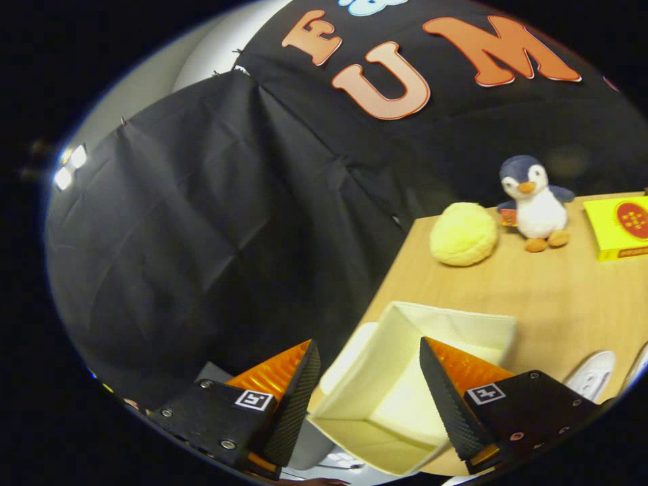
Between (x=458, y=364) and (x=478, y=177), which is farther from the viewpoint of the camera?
(x=478, y=177)

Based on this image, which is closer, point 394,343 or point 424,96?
point 394,343

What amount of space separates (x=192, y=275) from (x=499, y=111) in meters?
1.175

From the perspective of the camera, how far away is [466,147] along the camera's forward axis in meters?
0.529

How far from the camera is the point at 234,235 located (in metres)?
0.807

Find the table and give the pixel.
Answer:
(553, 297)

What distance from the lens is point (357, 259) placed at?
3.216 ft

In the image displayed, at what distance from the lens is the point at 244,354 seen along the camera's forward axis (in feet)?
2.612

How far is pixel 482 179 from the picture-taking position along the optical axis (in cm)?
57.6

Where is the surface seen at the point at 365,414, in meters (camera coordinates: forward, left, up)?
(0.287, -0.056, -0.368)

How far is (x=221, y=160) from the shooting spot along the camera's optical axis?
0.778 meters

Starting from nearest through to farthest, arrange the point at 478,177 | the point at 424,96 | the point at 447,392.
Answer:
the point at 447,392 < the point at 424,96 < the point at 478,177

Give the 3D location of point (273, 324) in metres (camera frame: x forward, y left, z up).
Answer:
(0.856, 0.223, -0.382)

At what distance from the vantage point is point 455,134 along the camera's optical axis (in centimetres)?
52.3

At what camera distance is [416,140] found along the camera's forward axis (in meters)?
0.645

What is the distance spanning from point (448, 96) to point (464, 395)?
73.5cm

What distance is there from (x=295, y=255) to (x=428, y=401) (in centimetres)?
75.8

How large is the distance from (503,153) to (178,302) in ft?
4.141
